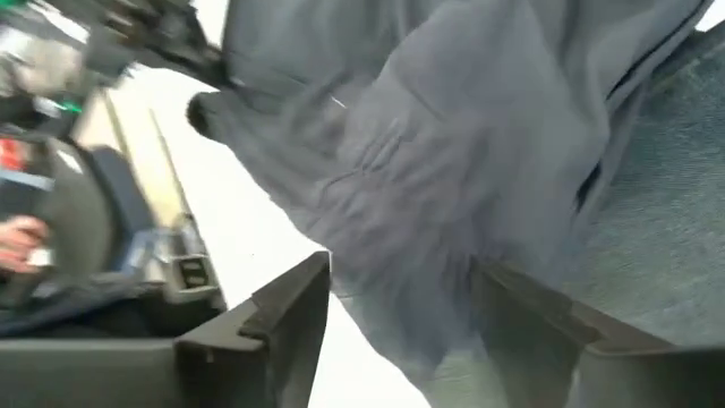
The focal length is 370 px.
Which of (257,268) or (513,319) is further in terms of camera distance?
(257,268)

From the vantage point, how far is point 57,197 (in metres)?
1.415

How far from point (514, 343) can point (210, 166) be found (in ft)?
1.442

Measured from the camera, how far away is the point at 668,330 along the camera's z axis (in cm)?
19.5

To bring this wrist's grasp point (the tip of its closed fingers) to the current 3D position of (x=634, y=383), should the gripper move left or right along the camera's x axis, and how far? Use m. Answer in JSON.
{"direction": "right", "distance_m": 0.027}

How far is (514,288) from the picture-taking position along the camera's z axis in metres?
0.081

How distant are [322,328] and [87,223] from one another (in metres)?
1.492

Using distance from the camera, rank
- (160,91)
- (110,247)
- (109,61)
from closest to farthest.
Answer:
(109,61), (160,91), (110,247)

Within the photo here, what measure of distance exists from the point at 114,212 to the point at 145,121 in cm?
85.6

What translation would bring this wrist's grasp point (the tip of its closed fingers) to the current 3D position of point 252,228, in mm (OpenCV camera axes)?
(-132, 6, 295)

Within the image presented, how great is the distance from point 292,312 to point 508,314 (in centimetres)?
4.9

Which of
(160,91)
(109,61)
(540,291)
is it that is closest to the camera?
(540,291)

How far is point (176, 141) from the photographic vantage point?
49.5 centimetres

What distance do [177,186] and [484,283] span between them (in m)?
0.489

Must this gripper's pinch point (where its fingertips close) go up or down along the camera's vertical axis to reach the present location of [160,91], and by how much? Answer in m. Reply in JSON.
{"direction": "up", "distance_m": 0.183}

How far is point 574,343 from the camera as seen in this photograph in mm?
61

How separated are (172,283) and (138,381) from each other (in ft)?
1.372

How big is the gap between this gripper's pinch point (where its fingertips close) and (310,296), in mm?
36

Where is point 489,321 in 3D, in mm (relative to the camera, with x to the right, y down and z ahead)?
(32, 29, 92)

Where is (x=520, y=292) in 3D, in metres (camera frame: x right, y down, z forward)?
(0.034, 0.019, 0.078)

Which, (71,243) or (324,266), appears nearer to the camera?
(324,266)

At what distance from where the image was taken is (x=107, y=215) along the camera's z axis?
3.935 feet

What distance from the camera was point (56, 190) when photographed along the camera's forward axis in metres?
1.423

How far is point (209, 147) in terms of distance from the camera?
453 mm

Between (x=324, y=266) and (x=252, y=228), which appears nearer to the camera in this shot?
(x=324, y=266)

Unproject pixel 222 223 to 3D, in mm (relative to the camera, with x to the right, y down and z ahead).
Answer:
(-166, 21, 435)

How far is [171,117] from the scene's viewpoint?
0.503 meters
